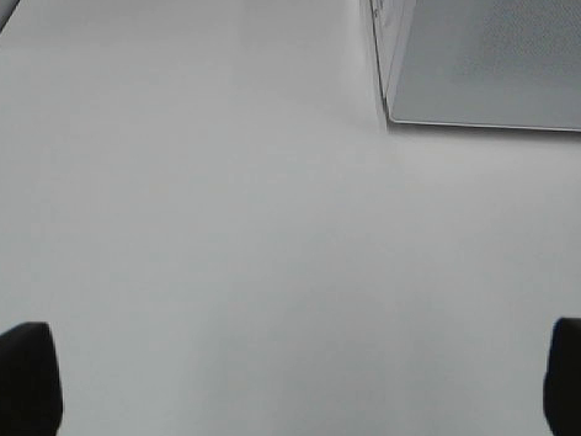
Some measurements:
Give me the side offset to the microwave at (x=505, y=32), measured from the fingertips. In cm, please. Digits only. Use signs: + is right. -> 14.6
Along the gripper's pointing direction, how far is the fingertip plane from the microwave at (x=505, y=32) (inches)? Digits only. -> 13.4
